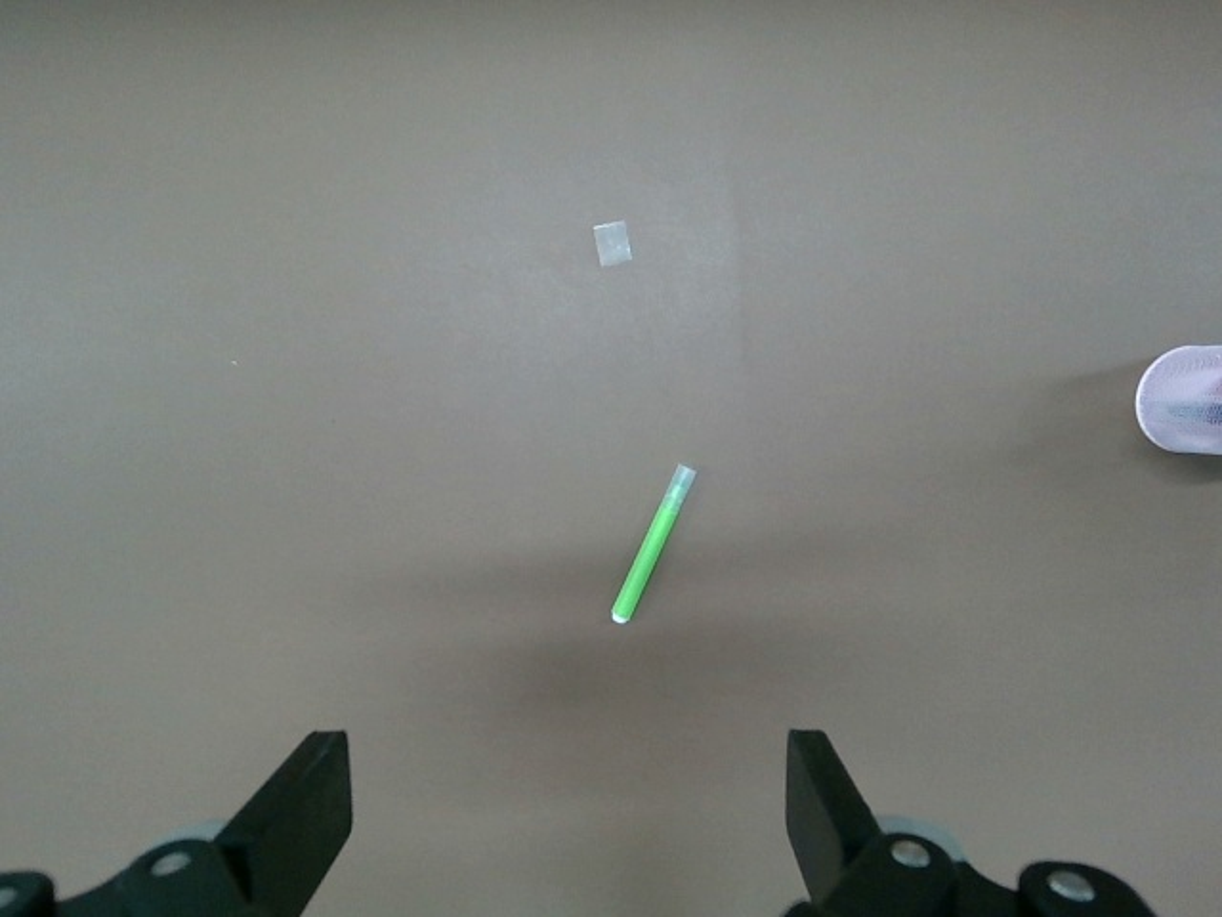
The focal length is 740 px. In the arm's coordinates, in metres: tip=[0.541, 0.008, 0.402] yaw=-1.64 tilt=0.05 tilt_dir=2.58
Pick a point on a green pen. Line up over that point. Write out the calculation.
Green pen: at (652, 545)
Spot straight below the gripper: (616, 478)
Offset right in the picture ≈ 0.027 m
Offset up in the picture ≈ -0.051 m
Picture right, in the arm's axes = (cos(yaw), sin(yaw)) = (cos(-1.64), sin(-1.64)) = (-0.069, -0.998)
Picture up, in the arm's axes = (-sin(yaw), cos(yaw)) = (0.998, -0.069)
Move = offset right × picture right + offset up × picture up = 0.027 × (-0.069, -0.998) + (-0.051) × (0.998, -0.069) = (-0.053, -0.023) m
Target = tip + move = (0.541, 0.008) + (-0.053, -0.023) = (0.488, -0.015) m
Distance to move = √((-0.053)² + (-0.023)²) = 0.058 m
Already lined up (within 0.02 m)? 0.058 ≥ 0.02, so no
